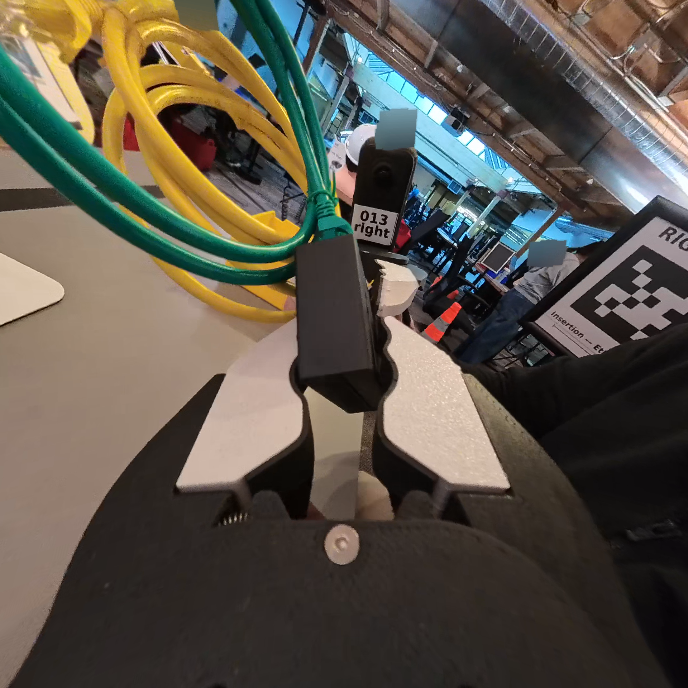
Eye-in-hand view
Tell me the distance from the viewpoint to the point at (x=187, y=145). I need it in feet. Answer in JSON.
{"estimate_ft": 9.5}

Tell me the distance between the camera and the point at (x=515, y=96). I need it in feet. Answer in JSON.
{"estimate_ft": 11.1}

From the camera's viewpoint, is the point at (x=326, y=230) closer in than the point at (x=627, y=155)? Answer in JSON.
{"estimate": true}

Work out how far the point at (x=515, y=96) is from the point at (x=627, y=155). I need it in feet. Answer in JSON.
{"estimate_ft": 4.9}

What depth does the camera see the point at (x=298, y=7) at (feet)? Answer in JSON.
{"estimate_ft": 16.1}

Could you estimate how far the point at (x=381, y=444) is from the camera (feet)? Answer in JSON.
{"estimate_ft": 0.2}

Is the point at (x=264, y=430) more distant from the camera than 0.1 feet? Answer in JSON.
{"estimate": true}

